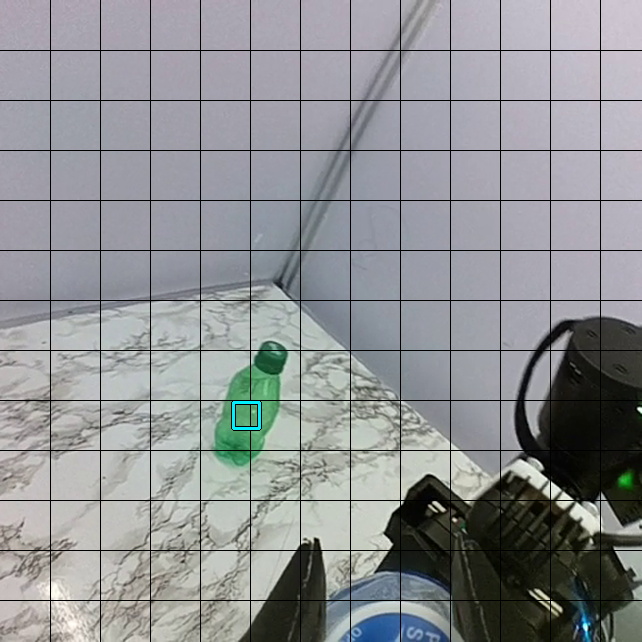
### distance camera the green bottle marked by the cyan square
0.451 m.

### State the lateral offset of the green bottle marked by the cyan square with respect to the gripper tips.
Left 0.147 m.

